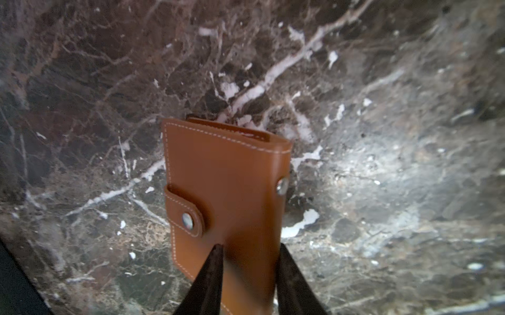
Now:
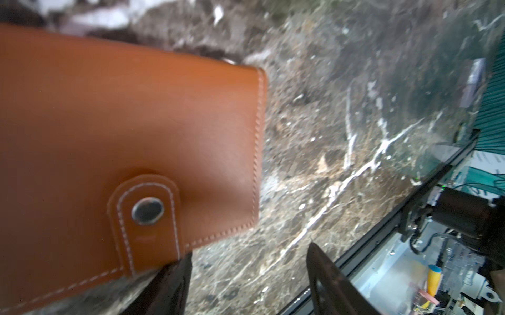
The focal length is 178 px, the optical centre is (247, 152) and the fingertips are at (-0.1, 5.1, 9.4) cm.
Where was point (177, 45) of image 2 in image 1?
[295, 96]
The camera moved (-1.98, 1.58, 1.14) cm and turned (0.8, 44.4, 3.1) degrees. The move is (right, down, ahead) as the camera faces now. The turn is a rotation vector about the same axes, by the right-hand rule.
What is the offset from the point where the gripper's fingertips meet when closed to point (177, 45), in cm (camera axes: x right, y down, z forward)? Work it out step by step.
In image 1: (295, 96)
Lens distortion: small
Without the rotation = (295, 96) rotated by (-0.8, -44.4, -3.1) degrees = (144, 94)
Parallax in y = 94 - 45 = 49 px
Pixels from centre = 94 - 152 = -58 px
Depth = (focal length * move down - pixels from centre * move ahead) / parallax = (178 * 1.58 - (-58) * 1.14) / 49 = (281.24 - (-66.12)) / 49 = 347.36 / 49 = 7.1 cm
Right of the camera ≈ -2.8 cm
Down from the camera ≈ -4.0 cm
From the fingertips = (right, down, depth) - fingertips = (-2.8, -4.0, 7.1) - (-0.1, 5.1, 9.4) = (-2.7, -9.1, -2.3) cm
Would closing now pinch that exact spot? no
